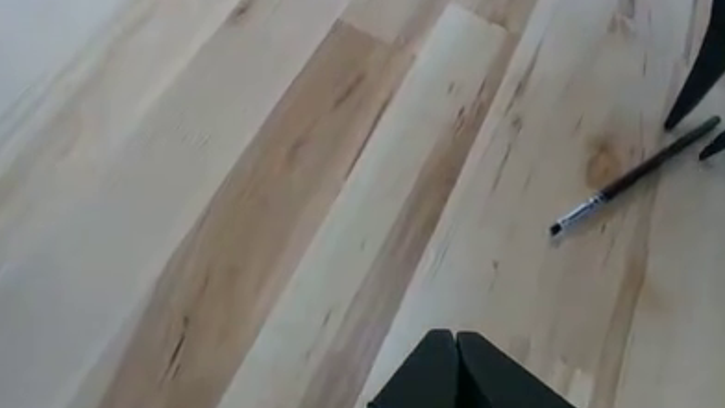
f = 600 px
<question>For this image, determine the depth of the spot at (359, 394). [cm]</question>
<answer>Roughly 21.6 centimetres from the viewpoint.</answer>
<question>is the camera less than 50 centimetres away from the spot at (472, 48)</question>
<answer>yes</answer>
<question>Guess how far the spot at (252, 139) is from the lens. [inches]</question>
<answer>Looks like 10.4 inches.</answer>
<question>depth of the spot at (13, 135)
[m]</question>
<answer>Around 0.245 metres.</answer>
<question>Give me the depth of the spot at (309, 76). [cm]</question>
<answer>Estimated at 28.8 centimetres.</answer>
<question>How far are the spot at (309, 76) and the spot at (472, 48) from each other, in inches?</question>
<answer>About 3.5 inches apart.</answer>
